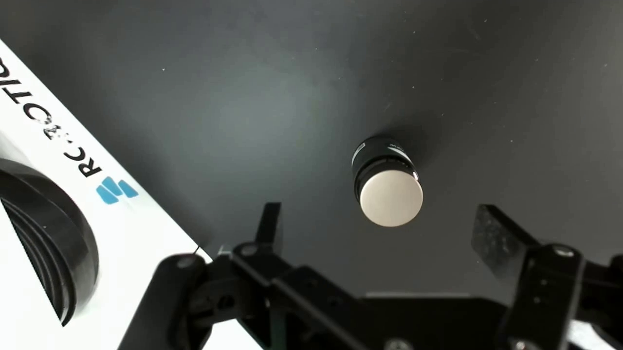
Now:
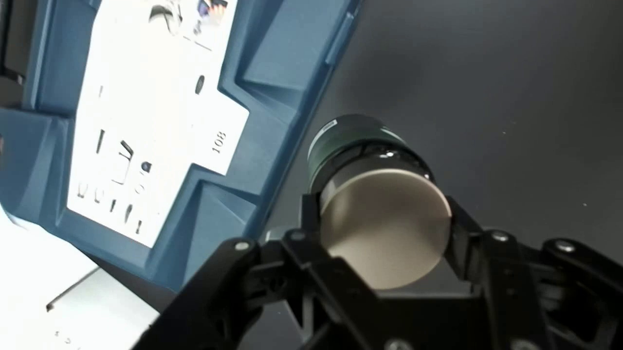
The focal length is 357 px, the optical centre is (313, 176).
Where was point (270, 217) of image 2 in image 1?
out of view
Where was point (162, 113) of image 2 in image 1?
out of view
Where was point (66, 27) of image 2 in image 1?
out of view
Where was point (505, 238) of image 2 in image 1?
on the gripper
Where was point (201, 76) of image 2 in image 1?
out of view
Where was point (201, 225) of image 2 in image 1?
out of view
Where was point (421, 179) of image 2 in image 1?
moved
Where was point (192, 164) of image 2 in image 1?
out of view
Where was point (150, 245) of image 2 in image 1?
out of view
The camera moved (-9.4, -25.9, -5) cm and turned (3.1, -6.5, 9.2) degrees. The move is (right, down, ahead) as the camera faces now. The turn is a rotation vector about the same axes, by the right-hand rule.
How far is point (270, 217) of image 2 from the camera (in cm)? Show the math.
In image 1: out of view, so can't triangulate
Depth ≈ 44.5 cm
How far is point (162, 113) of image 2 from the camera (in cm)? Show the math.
In image 1: out of view, so can't triangulate
Depth ≈ 32.6 cm
